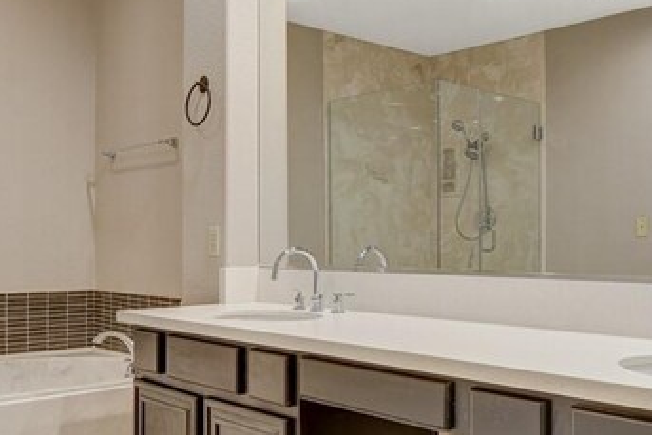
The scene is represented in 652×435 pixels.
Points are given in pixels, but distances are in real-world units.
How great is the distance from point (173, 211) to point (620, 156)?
207 cm

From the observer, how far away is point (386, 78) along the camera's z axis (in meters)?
2.73

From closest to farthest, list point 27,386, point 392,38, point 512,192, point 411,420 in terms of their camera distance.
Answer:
1. point 411,420
2. point 512,192
3. point 392,38
4. point 27,386

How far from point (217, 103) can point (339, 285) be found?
871 mm

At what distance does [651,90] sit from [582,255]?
1.54 feet

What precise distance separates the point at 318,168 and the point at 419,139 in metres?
0.52

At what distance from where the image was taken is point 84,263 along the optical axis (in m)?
3.96

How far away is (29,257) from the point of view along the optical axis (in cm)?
378

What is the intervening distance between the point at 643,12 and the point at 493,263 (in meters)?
0.81

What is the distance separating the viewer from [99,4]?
4.02 m

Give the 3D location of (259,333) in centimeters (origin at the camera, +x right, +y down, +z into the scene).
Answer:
(-18, 32, 207)

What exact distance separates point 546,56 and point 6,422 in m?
2.32

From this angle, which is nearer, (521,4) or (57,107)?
(521,4)

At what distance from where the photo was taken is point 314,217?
2951mm

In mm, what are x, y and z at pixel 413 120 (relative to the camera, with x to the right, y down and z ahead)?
(304, -334, 2612)

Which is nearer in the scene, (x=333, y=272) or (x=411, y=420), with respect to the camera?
(x=411, y=420)

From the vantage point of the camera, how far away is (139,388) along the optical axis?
2.64 m

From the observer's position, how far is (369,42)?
282 cm

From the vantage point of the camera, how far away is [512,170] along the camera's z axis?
87.9 inches

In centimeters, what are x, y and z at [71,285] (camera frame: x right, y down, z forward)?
(-130, 35, 391)

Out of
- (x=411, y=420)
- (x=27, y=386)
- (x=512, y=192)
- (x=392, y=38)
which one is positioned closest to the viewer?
(x=411, y=420)

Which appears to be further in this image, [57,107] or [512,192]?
[57,107]

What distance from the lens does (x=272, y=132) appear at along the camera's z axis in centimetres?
304
